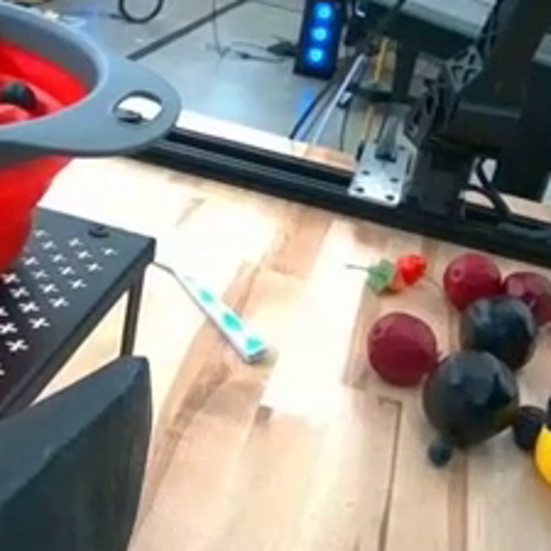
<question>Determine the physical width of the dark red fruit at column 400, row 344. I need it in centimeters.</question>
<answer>4.6 cm</answer>
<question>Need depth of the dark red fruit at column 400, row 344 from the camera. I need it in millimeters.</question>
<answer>532 mm</answer>
